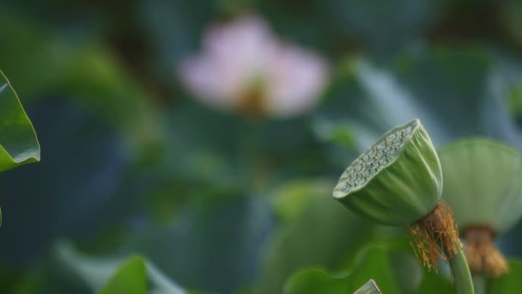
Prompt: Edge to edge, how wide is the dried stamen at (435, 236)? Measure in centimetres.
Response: about 4.3 centimetres

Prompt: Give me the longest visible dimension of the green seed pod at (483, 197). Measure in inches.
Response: about 4.9 inches

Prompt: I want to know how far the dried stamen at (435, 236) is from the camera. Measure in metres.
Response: about 0.942 metres

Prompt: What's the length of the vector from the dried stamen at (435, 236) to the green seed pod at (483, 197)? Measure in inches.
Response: about 4.9 inches

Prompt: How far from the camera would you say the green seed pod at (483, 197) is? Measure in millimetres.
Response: about 1047 millimetres

